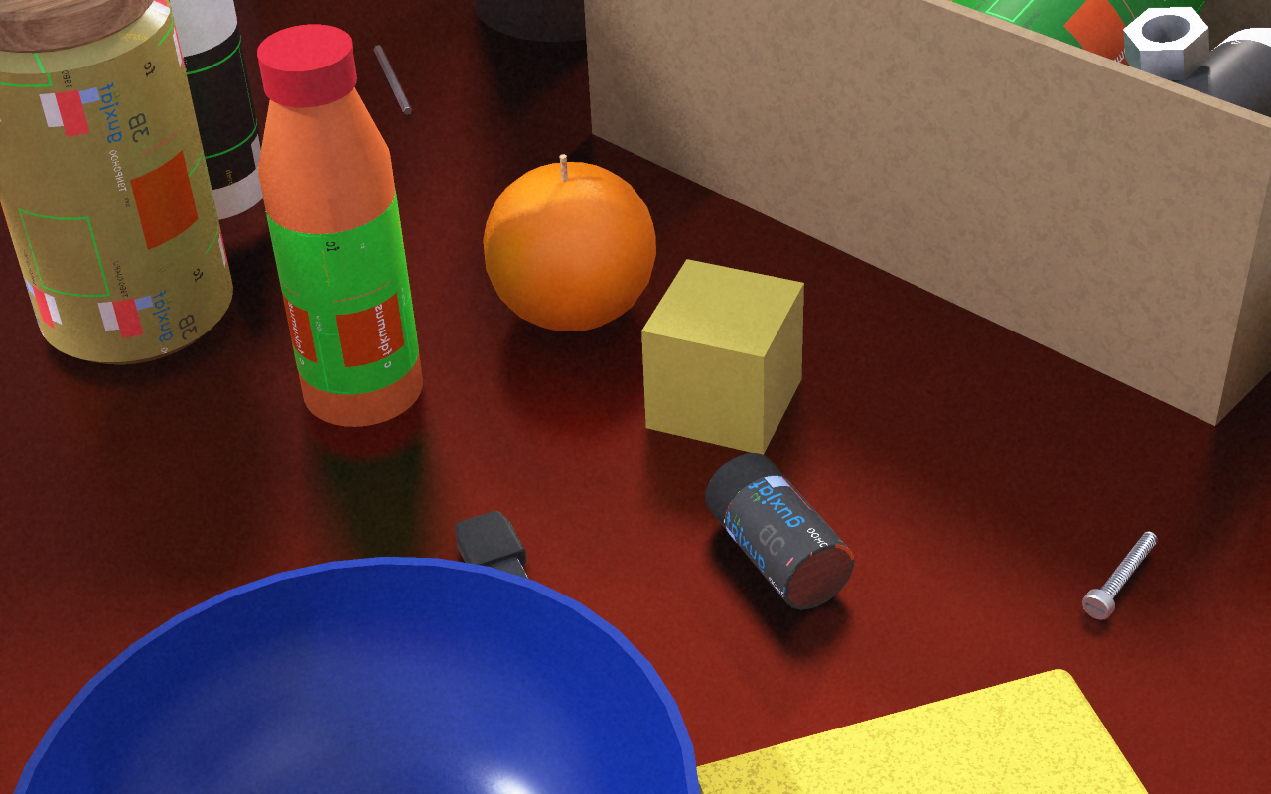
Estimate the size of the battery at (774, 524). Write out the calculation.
Actual size ≈ 5.5 cm
Opposite edges: (725, 464), (833, 595)
Size in the image = √((833 − 725)² + (595 − 464)²) = 170 px
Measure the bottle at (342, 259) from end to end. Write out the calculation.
Actual size ≈ 14.5 cm
Opposite edges: (298, 26), (373, 424)
Size in the image = √((373 − 298)² + (424 − 26)²) = 405 px
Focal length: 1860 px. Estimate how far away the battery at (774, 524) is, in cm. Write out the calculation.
Depth = focal length × actual size ÷ size in the image = 1860 × 5.5 ÷ 170 = 60.2 cm
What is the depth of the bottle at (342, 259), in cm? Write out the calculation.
Depth = focal length × actual size ÷ size in the image = 1860 × 14.5 ÷ 405 = 66.6 cm
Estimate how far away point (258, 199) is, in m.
0.776
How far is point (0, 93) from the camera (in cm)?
61.8
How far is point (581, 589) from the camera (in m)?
0.599
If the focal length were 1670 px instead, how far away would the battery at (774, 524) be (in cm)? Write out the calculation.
Depth = focal length × actual size ÷ size in the image = 1670 × 5.5 ÷ 170 = 54.0 cm
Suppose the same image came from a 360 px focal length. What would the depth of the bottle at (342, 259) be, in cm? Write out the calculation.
Depth = focal length × actual size ÷ size in the image = 360 × 14.5 ÷ 405 = 12.9 cm
